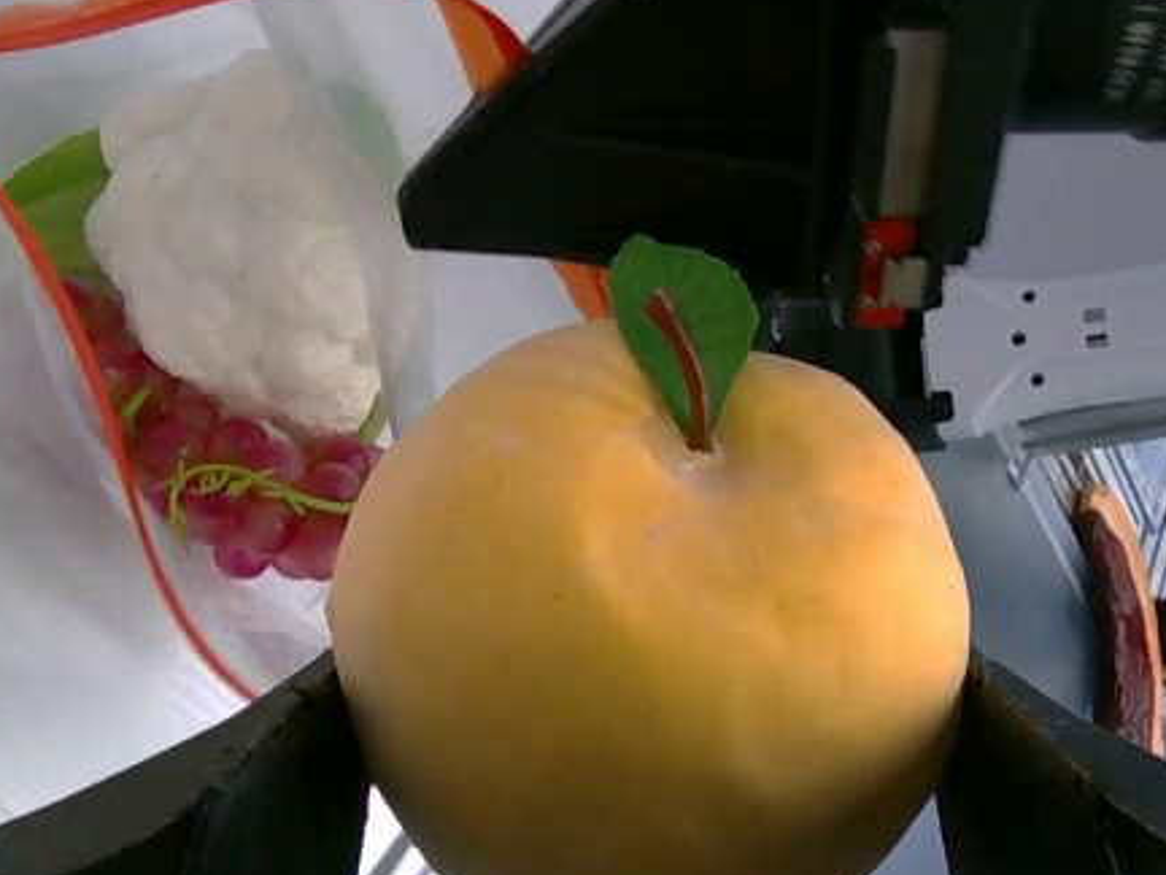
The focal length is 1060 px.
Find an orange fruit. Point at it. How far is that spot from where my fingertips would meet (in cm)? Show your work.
Where the fingertips would meet: at (653, 645), depth: about 14.9 cm
Orange fruit: at (649, 646), depth: about 10.1 cm
Ahead = object depth - fingertip depth = 10.1 - 14.9 = -4.8 cm
Right of the fingertips: about 0.0 cm
Down from the fingertips: about -0.6 cm
Straight-line distance = sqrt(ahead^2 + right^2 + down^2) = sqrt((-4.8)^2 + 0.0^2 + (-0.6)^2) = 4.8 cm
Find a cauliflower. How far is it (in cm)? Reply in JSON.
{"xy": [244, 230], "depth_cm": 31.1}
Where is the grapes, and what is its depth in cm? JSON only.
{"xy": [244, 484], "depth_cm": 33.1}
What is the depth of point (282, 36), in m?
0.40
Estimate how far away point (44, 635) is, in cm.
32.8
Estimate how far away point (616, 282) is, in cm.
12.4
